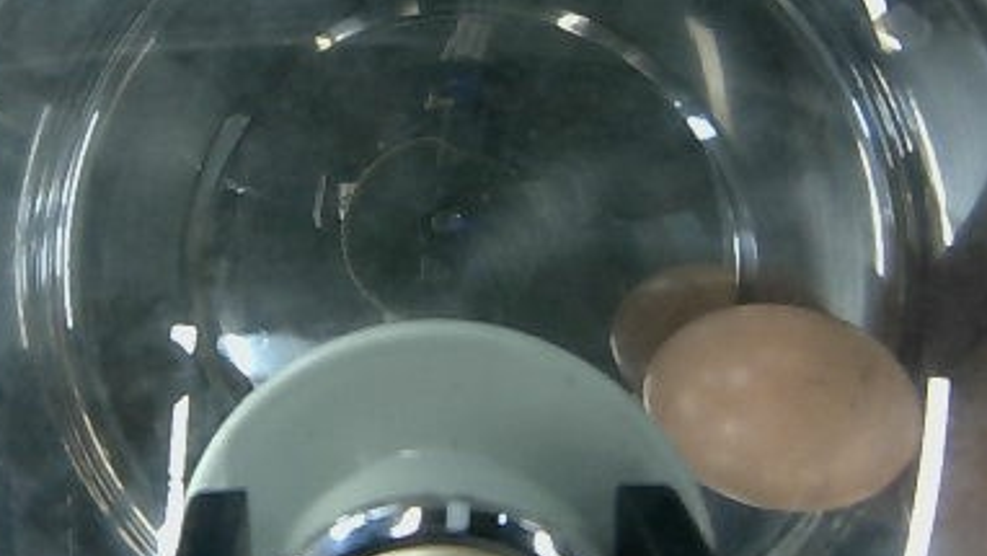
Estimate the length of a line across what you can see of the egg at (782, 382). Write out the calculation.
Real size ~ 4.2 cm
Endpoints: (782, 306), (782, 510)
Apparent size = 510 - 306 = 204 px
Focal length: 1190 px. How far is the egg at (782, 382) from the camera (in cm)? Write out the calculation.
Depth = focal length * real size / apparent size = 1190 * 4.2 / 204 = 24.5 cm
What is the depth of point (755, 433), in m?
0.243
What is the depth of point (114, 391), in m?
0.256
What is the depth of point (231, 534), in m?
0.141
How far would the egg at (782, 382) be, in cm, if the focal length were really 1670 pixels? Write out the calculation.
Depth = focal length * real size / apparent size = 1670 * 4.2 / 204 = 34.4 cm
